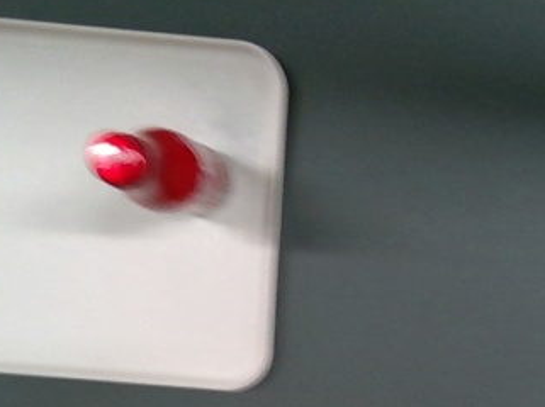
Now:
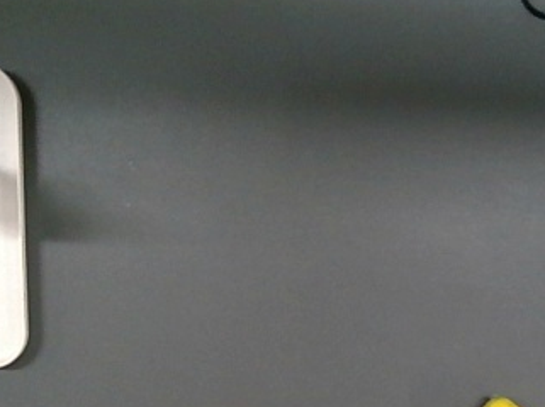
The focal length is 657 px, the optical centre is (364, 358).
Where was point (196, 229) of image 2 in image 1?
[467, 247]
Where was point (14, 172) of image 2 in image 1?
[267, 170]
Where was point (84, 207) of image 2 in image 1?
[342, 215]
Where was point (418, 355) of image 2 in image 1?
out of view
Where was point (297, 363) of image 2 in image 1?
out of view
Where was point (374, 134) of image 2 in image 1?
out of view
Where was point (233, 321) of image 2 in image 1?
[497, 347]
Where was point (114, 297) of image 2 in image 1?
[368, 316]
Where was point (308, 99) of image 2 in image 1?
out of view
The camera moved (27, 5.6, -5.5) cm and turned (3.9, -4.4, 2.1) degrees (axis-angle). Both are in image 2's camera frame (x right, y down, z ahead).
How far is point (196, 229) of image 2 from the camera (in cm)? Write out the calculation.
Same point in image 1: (467, 247)
Lens distortion: small
Without the rotation = (467, 247) rotated by (-3.9, 4.4, -2.1) degrees = (515, 287)
Shift in x = 515 - 196 = 319 px
Pixels from centre = 515 - 364 = 151 px
Depth = (focal length × move right - pixels from centre × move ahead) / shift = (657 × 27 - 151 × (-5.5)) / 319 = (17739 - (-830.5)) / 319 = 18569.5 / 319 = 58.2 cm
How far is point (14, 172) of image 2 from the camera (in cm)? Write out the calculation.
Same point in image 1: (267, 170)
Lens distortion: small
Without the rotation = (267, 170) rotated by (-3.9, 4.4, -2.1) degrees = (313, 222)
Shift in x = 313 - 14 = 299 px
Pixels from centre = 313 - 364 = -51 px
Depth = (focal length × move right - pixels from centre × move ahead) / shift = (657 × 27 - (-51) × (-5.5)) / 299 = (17739 - 280.5) / 299 = 17458.5 / 299 = 58.4 cm
